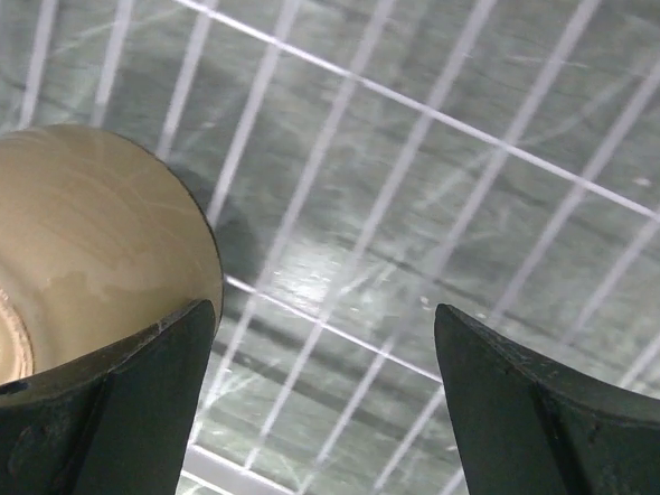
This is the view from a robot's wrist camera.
[request] From the viewpoint of this shot, is point (x=21, y=127) under 9.2 cm away? Reply YES or NO.
[reply] NO
[request] From the viewpoint of this shot, is point (x=514, y=403) under 20 cm away? Reply YES or NO.
[reply] YES
[request] From the viewpoint of this shot, is point (x=316, y=483) under 10 cm away? Reply YES or NO.
[reply] NO
[request] From the viewpoint of this shot, is the rack floor near (x=395, y=99) under 35 cm away? Reply YES or NO.
[reply] YES
[request] From the viewpoint of this shot, is point (x=586, y=17) under 12 cm away? Reply YES or NO.
[reply] NO
